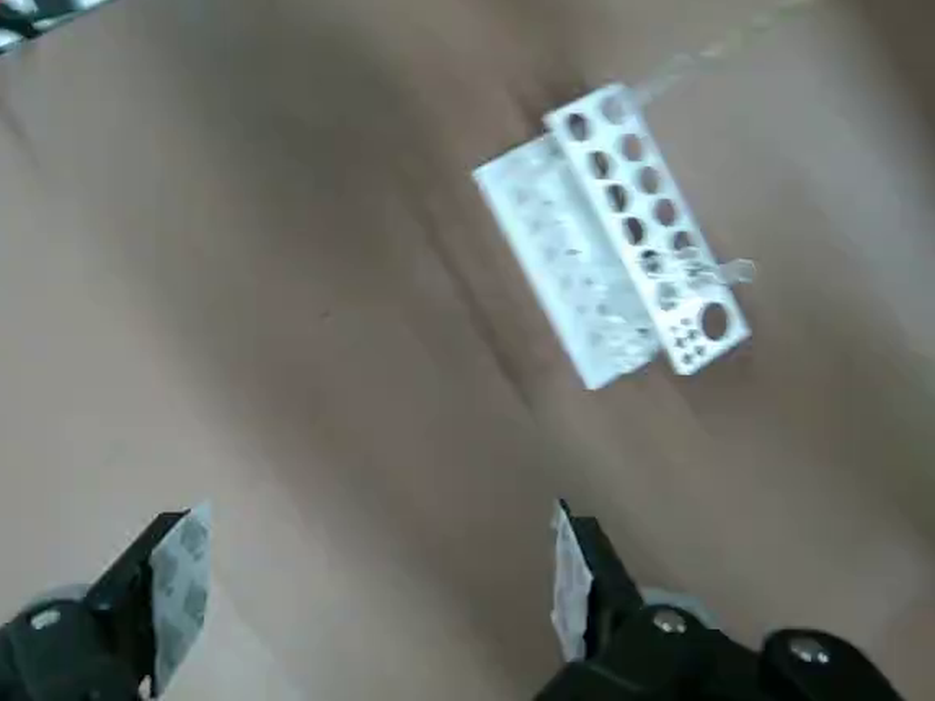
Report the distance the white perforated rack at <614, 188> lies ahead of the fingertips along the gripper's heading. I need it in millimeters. about 397 millimeters
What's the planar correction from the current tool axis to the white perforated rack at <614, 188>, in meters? right 0.169 meters, up 0.112 meters
